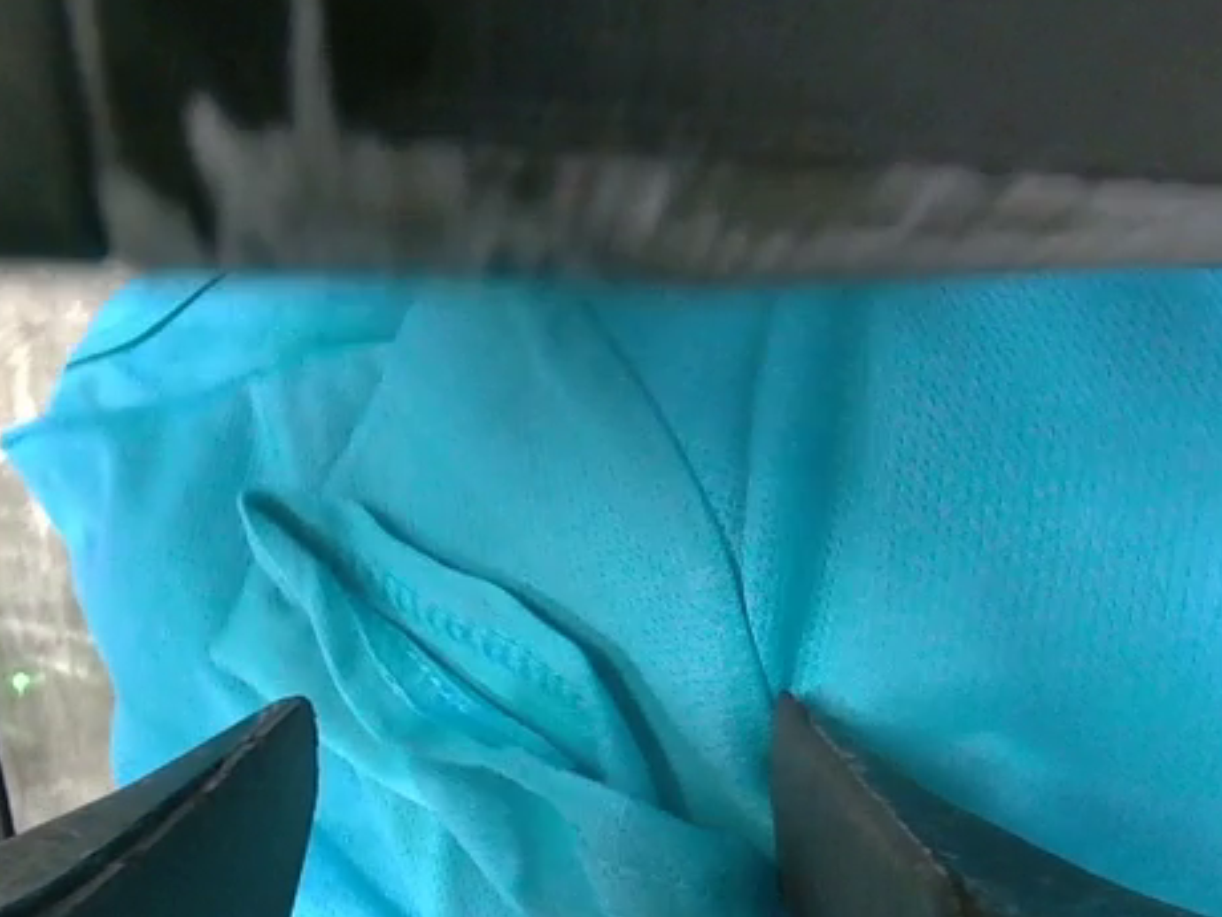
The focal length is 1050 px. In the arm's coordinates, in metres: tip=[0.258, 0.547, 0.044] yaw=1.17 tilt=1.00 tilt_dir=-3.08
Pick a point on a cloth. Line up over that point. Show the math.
Cloth: at (1061, 532)
Spot straight below the gripper: (577, 715)
Gap right in the image: about 0.066 m
Gap up in the image: about 0.026 m
Image right, in the arm's axes = (cos(yaw), sin(yaw)) = (cos(1.17), sin(1.17)) = (0.390, 0.921)
Image up, in the arm's axes = (-sin(yaw), cos(yaw)) = (-0.921, 0.390)
Move = gap right * image right + gap up * image up = 0.066 * (0.390, 0.921) + 0.026 * (-0.921, 0.390) = (0.002, 0.071) m
Target = tip + move = (0.258, 0.547) + (0.002, 0.071) = (0.260, 0.618) m
Distance to move = sqrt(0.002^2 + 0.071^2) = 0.071 m
Already lined up (within 0.02 m)? 0.071 >= 0.02, so no
